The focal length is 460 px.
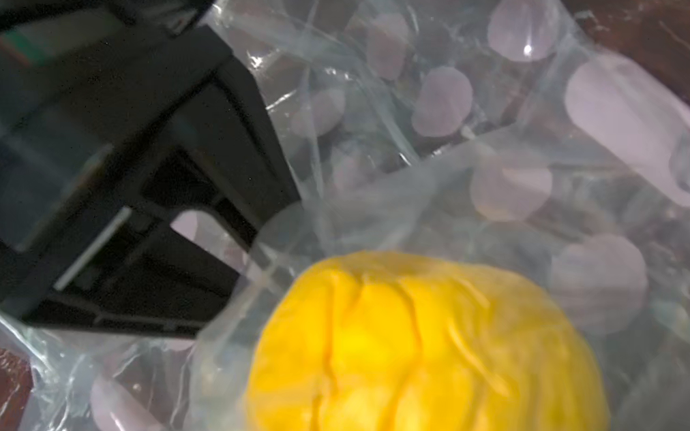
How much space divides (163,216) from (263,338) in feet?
0.104

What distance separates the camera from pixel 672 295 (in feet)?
0.344

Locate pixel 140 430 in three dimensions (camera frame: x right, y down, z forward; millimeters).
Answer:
(-70, 71, 174)

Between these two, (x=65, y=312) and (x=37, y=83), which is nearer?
(x=37, y=83)

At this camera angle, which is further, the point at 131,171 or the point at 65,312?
the point at 65,312

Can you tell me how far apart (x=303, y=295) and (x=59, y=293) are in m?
0.054

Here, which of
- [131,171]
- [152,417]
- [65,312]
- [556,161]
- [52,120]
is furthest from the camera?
[152,417]

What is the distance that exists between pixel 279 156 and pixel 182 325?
4.9 cm

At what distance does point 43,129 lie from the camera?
0.069 metres

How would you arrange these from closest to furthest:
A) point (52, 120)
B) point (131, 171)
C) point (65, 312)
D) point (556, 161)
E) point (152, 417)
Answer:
point (52, 120) → point (131, 171) → point (65, 312) → point (556, 161) → point (152, 417)

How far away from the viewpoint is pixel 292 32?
236 millimetres

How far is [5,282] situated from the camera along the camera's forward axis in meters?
0.104

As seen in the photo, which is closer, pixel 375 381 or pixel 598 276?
pixel 375 381

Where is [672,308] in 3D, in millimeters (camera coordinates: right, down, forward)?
(83, 22, 104)

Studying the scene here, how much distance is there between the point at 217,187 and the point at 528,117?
0.338 feet

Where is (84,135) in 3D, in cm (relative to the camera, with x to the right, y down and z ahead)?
(-3.6, -1.0, 7.2)

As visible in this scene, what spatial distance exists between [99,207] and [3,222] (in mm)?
24

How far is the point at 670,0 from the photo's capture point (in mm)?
140

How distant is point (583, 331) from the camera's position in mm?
112

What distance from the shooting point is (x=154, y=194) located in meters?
0.099

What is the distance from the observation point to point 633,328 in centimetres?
10.7

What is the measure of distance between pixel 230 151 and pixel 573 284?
94mm

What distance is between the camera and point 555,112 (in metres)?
0.144
